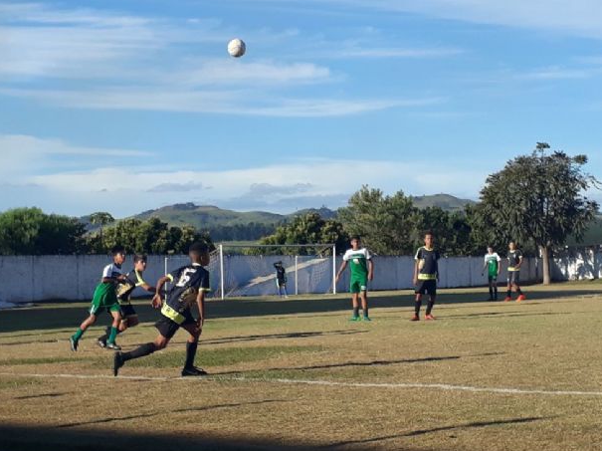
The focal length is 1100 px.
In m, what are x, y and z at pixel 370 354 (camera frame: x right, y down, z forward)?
(1.09, 2.02, 17.16)

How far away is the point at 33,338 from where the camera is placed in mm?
24128

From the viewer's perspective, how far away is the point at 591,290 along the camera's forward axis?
55023 millimetres

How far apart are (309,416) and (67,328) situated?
1798 centimetres

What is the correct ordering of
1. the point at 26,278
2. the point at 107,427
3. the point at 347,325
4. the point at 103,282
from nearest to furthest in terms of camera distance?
1. the point at 107,427
2. the point at 103,282
3. the point at 347,325
4. the point at 26,278

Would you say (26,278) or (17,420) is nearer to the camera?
(17,420)

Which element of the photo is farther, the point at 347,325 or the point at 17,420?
the point at 347,325

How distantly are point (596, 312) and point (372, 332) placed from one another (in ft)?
30.5

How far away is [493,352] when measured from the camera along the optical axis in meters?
17.0

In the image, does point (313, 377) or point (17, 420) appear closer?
point (17, 420)

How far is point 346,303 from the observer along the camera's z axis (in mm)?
40950

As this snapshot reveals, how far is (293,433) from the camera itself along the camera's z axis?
9942 millimetres

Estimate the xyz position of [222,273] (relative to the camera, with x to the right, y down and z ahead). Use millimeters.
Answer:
(-3905, 2373, 54556)

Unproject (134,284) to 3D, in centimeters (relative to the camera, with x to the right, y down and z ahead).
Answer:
(-304, 107, 2007)

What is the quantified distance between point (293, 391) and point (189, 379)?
196cm

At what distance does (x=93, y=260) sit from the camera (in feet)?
179

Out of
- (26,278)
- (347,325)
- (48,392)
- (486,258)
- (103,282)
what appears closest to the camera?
(48,392)

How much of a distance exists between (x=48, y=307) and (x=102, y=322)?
49.2 feet

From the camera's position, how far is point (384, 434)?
9788 mm

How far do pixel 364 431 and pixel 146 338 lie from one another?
13.7 meters

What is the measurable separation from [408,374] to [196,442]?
525cm

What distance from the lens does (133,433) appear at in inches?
397

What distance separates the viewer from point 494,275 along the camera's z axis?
4040 cm
